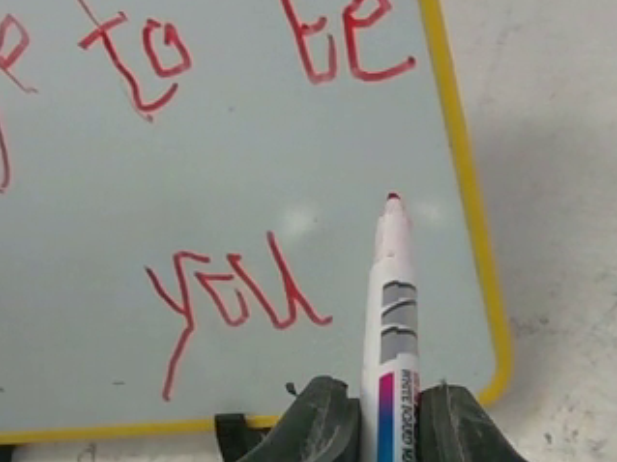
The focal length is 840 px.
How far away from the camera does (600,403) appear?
336 mm

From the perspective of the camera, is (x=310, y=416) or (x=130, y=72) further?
(x=130, y=72)

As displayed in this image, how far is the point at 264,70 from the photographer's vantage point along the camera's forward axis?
297 millimetres

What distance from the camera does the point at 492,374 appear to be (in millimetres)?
320

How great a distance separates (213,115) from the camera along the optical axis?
31.0cm

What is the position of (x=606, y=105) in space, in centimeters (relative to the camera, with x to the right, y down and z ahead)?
(14.4, -6.1, 39.7)

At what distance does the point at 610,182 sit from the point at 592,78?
0.197 feet

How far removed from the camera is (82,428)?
399 millimetres

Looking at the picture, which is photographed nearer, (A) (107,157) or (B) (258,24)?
(B) (258,24)

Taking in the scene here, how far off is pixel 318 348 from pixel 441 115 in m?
0.112

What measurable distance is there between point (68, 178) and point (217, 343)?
87 mm

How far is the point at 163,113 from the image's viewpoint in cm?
31.5

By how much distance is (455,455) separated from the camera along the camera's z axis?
100mm

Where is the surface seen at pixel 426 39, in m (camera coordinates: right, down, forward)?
(0.039, -0.062, 0.274)

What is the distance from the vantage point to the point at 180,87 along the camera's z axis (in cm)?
30.9

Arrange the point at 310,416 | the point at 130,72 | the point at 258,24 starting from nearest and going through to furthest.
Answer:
the point at 310,416 → the point at 258,24 → the point at 130,72

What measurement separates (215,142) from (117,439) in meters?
0.182

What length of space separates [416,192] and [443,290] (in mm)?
40

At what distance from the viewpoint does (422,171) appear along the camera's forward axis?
29.4cm

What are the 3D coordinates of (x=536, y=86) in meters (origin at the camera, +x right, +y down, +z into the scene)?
(0.115, -0.073, 0.417)

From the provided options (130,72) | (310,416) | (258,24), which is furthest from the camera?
(130,72)

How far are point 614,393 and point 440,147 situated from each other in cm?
13.4
